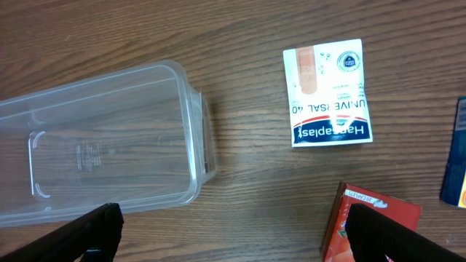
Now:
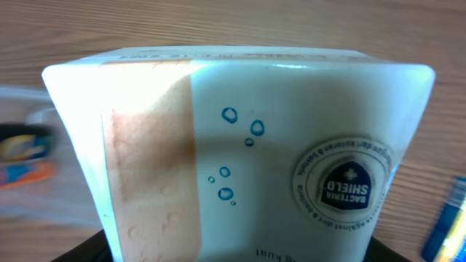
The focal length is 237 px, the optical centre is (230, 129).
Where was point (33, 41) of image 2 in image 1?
[11, 76]
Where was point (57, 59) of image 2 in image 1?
[32, 86]
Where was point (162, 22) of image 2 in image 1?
[116, 27]
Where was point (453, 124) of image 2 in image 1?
[438, 43]
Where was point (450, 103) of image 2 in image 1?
[427, 22]
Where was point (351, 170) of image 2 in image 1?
moved
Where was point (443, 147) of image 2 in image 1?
[432, 72]
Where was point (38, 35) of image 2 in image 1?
[14, 69]
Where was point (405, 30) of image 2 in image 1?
out of view
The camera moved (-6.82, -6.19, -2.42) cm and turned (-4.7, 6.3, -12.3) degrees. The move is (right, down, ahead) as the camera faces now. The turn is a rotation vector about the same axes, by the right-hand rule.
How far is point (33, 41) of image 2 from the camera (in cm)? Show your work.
Same point in image 1: (11, 76)
Lens distortion: small
With the camera's turn undone = (11, 76) rotated by (4.7, -6.3, 12.3) degrees = (-30, -9)
Parallax in x = -30 − 33 = -63 px
Pixels from centre = -30 − 230 = -260 px
Depth = (focal length × move right − pixels from centre × move ahead) ÷ parallax = (237 × (-6.82) − (-260) × (-2.42)) ÷ (-63) = (-1616.34 − 629.2) ÷ (-63) = -2245.54 ÷ (-63) = 35.6 cm
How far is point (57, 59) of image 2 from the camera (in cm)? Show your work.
Same point in image 1: (32, 86)
Lens distortion: small
With the camera's turn undone = (32, 86) rotated by (4.7, -6.3, 12.3) degrees = (-5, 10)
Parallax in x = -5 − 57 = -62 px
Pixels from centre = -5 − 230 = -235 px
Depth = (focal length × move right − pixels from centre × move ahead) ÷ parallax = (237 × (-6.82) − (-235) × (-2.42)) ÷ (-62) = (-1616.34 − 568.7) ÷ (-62) = -2185.04 ÷ (-62) = 35.2 cm
